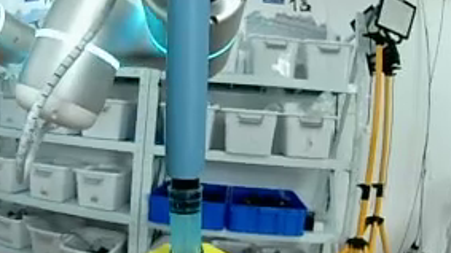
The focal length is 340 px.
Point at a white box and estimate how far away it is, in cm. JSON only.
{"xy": [102, 185], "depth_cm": 188.6}
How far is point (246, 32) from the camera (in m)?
2.307
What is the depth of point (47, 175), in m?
1.909
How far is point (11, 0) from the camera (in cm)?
256.3
